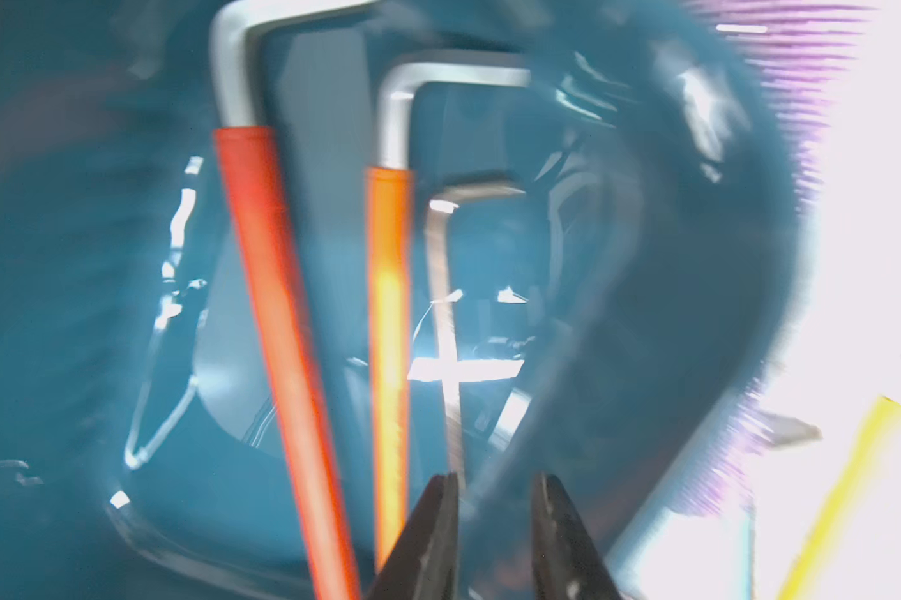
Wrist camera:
To aim at the thin silvery L-shape at [441, 270], must I shift up or down in what my camera sees?
Answer: up
Left/right offset of the thin silvery L-shape at [441, 270] with respect to the end effector?
Answer: 2.1 cm left
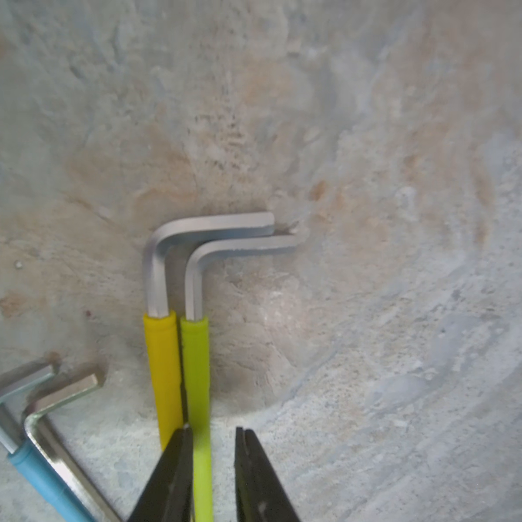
To aim at the lime-sleeved hex key at [197, 361], must I shift up or down in what my camera sees?
Answer: up
Left/right offset of the lime-sleeved hex key at [197, 361] with respect to the end effector?
Answer: 0.6 cm left
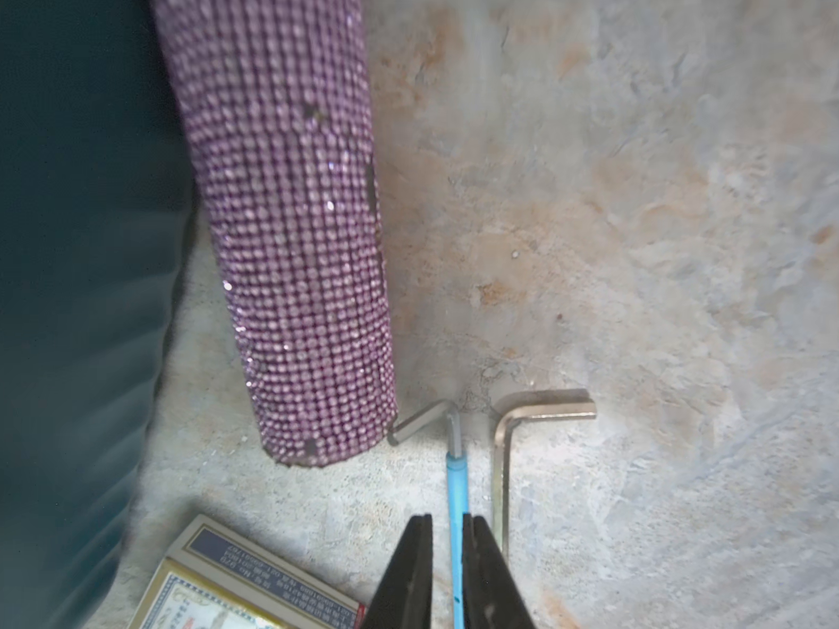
To aim at the purple rhinestone-covered microphone, must I shift up or down in what my camera sees?
Answer: up
Left/right offset of the bare steel L-shaped hex key at [500, 473] with respect to the end effector?
Answer: 1.6 cm right
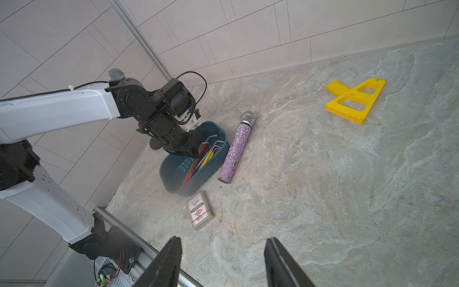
Left/right offset of the card box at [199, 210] with respect to the end effector?
Answer: 6.9 cm left
